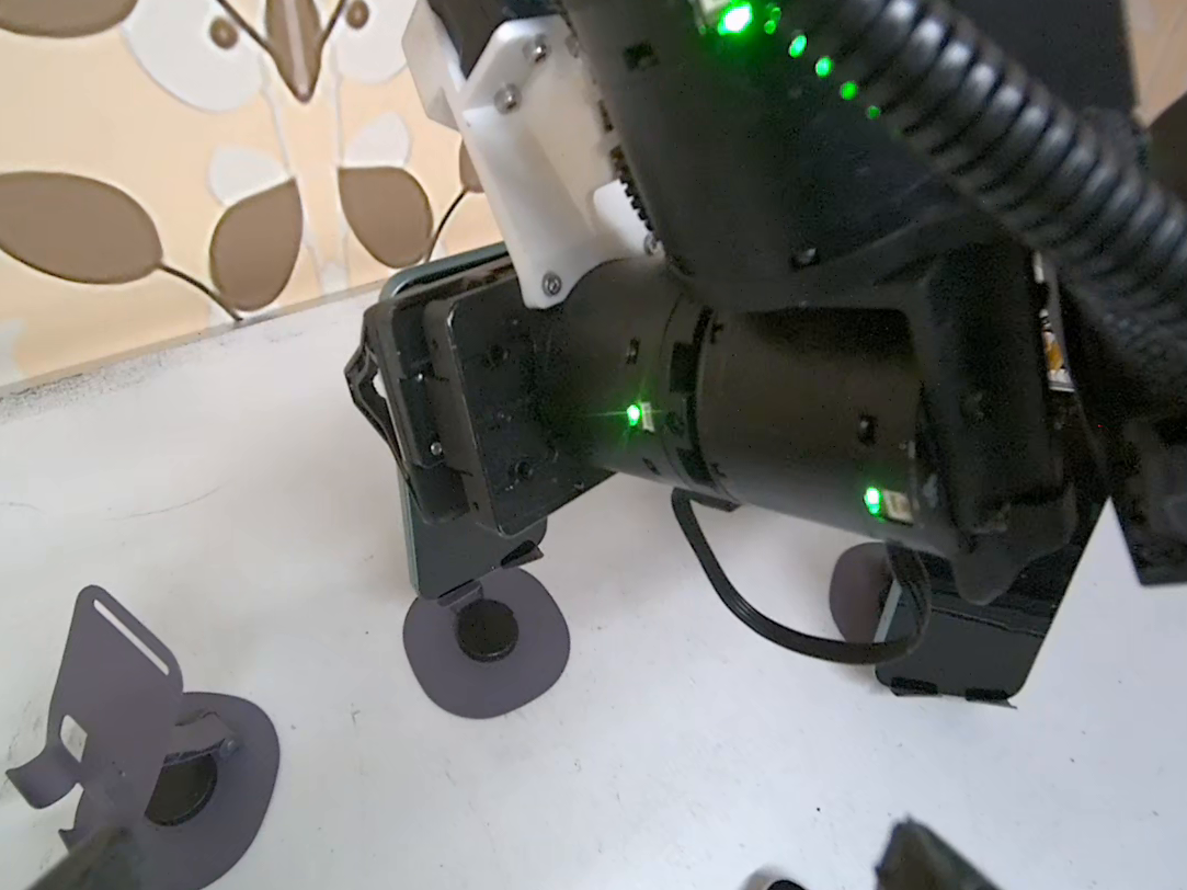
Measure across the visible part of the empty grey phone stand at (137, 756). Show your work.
Physical size ≈ 10.2 cm
Edges: (52, 691), (251, 844)
Size in the image = √((251 − 52)² + (844 − 691)²) = 251 px
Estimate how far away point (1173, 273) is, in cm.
7.5
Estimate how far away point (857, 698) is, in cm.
36.7
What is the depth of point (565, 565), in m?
0.42
